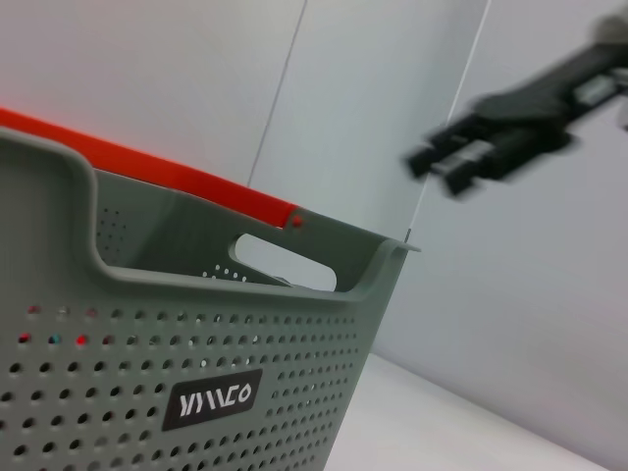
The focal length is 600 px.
<question>What's the depth of the surface at 302,22 in this frame, in meters?</question>
<answer>0.610 m</answer>
<question>In this image, which is closer: the surface at 49,56 or the orange strip seen at 147,168?</question>
<answer>the surface at 49,56</answer>
<question>How far apart are the surface at 302,22 and the surface at 49,56 in real space, point to point, in meters?</question>
<answer>0.273 m</answer>
<question>Does the gap between the lens and the surface at 36,154 exceed 0.1 m? Answer yes or no.</question>
<answer>yes</answer>
<question>distance from camera to the surface at 222,172, in meters?</question>
<answer>0.583 m</answer>
<question>Along the viewing direction, how far away is the surface at 606,200, in meters?</question>
<answer>0.807 m</answer>
<question>Find the distance between the surface at 86,307 and the camera. [meters]</question>
<answer>0.206 m</answer>
<question>Distance, the surface at 36,154 to the orange strip seen at 147,168, in meters?</question>
<answer>0.340 m</answer>
